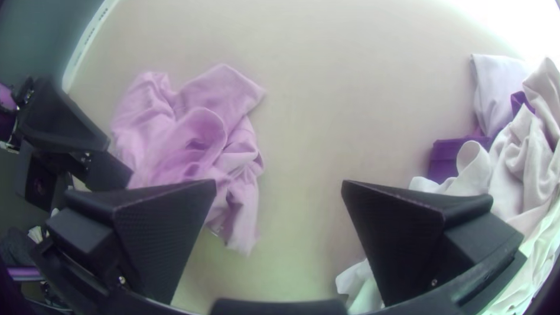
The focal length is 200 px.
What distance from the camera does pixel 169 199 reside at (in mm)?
64

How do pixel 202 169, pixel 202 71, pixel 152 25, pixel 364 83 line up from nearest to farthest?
pixel 202 169 → pixel 364 83 → pixel 202 71 → pixel 152 25

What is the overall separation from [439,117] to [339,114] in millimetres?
127

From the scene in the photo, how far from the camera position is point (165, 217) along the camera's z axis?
6.1cm

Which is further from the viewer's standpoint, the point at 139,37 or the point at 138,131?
the point at 139,37

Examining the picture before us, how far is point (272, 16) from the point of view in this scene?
237 millimetres

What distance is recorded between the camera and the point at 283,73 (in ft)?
0.74

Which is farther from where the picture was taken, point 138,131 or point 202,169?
point 138,131

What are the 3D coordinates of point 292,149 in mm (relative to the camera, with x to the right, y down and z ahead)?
(14, -9, 219)

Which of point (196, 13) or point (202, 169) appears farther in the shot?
point (196, 13)

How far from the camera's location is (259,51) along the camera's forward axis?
23.7cm

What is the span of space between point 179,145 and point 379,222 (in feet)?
0.58

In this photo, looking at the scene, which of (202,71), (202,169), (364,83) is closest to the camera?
(202,169)

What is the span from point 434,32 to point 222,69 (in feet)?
0.97

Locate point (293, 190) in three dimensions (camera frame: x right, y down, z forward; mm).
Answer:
(15, 35, 216)

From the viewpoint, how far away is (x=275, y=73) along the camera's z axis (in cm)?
22.9

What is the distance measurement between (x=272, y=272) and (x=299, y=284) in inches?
1.39

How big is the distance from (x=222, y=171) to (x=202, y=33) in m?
0.24

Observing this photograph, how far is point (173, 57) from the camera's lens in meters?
0.27

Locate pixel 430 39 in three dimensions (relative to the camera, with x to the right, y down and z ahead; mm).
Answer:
(210, -154, 184)

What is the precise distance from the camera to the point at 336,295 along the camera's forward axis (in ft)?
0.64

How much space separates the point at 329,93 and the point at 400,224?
18.3 centimetres

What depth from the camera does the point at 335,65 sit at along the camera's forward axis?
0.21 metres
